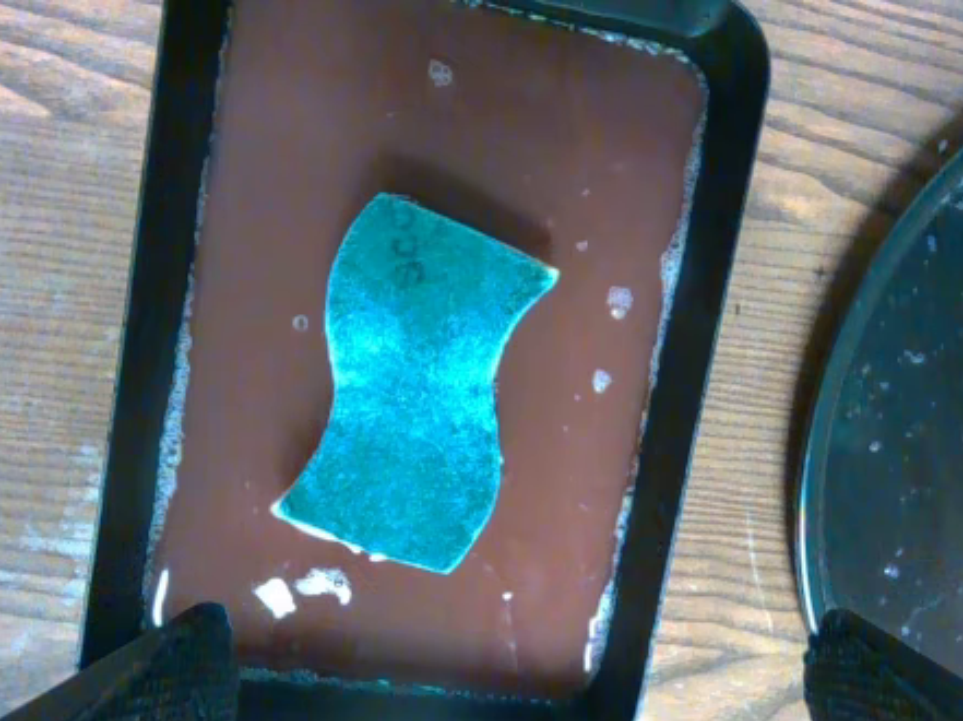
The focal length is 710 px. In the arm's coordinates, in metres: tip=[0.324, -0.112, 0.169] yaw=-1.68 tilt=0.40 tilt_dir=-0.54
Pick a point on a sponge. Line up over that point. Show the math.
Sponge: at (413, 379)
Spot straight below the gripper: (442, 450)
Error right in the picture ~ -0.010 m
Error up in the picture ~ 0.025 m
Picture right, in the arm's axes = (cos(yaw), sin(yaw)) = (cos(-1.68), sin(-1.68)) = (-0.109, -0.994)
Picture up, in the arm's axes = (-sin(yaw), cos(yaw)) = (0.994, -0.109)
Move = error right * picture right + error up * picture up = -0.010 * (-0.109, -0.994) + 0.025 * (0.994, -0.109) = (0.026, 0.007) m
Goal = tip + move = (0.324, -0.112) + (0.026, 0.007) = (0.350, -0.105) m
Length of the move = sqrt(0.026**2 + 0.007**2) = 0.027 m
Already lined up (within 0.02 m)? 0.027 >= 0.02, so no
